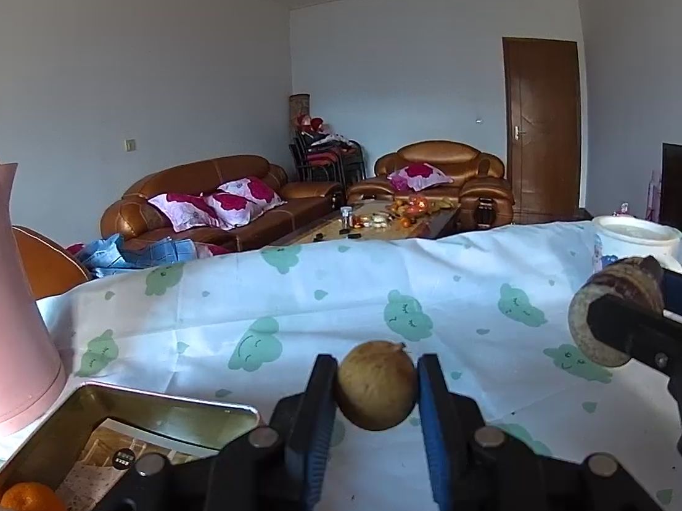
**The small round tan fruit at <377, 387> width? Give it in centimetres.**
about 2.4 cm

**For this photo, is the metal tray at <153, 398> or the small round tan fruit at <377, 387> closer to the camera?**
the small round tan fruit

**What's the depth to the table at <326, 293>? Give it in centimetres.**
about 37.6 cm

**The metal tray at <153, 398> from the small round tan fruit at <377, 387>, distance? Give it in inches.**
about 6.7 in

